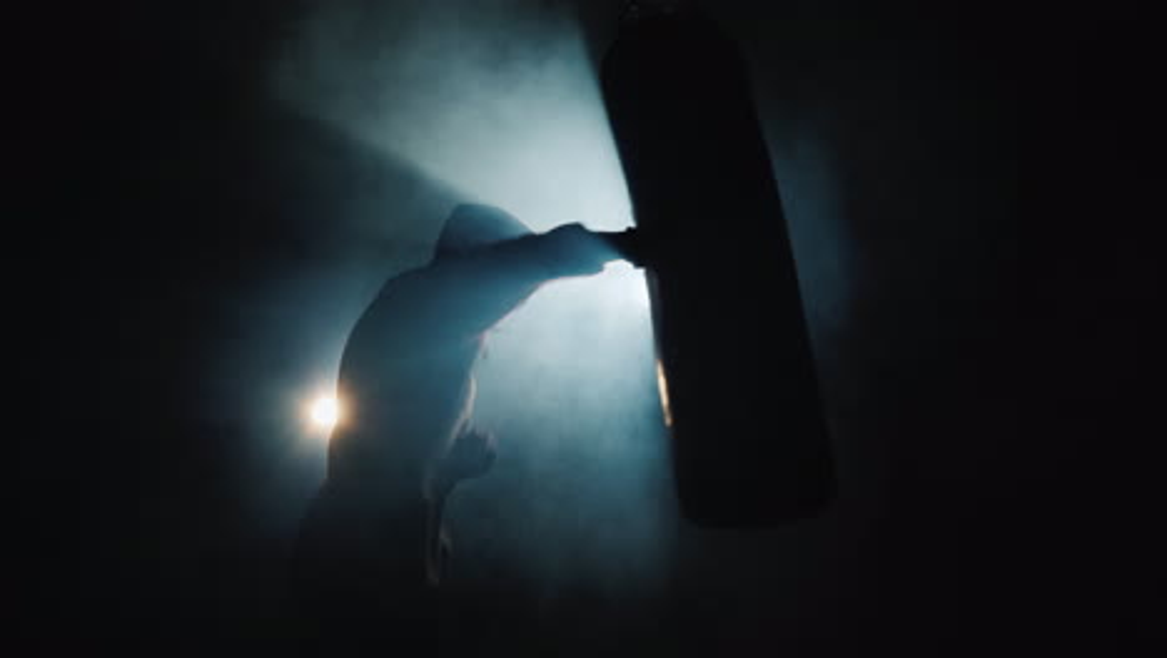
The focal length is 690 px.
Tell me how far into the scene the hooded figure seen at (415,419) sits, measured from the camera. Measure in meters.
1.599 meters.
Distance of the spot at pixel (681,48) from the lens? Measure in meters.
1.410 meters.
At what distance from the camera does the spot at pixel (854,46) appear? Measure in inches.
80.4 inches.
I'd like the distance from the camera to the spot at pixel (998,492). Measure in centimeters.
175.4 centimeters.
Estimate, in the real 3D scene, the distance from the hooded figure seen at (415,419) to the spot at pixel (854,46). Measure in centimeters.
164.9 centimeters.
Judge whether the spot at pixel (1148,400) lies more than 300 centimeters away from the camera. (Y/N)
N.
